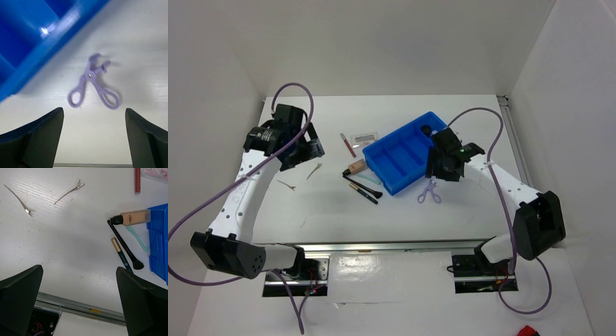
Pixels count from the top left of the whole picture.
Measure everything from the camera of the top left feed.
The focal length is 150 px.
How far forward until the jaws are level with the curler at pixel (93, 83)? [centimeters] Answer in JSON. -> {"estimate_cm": 7.9}
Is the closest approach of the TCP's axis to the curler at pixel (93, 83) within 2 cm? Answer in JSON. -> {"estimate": false}
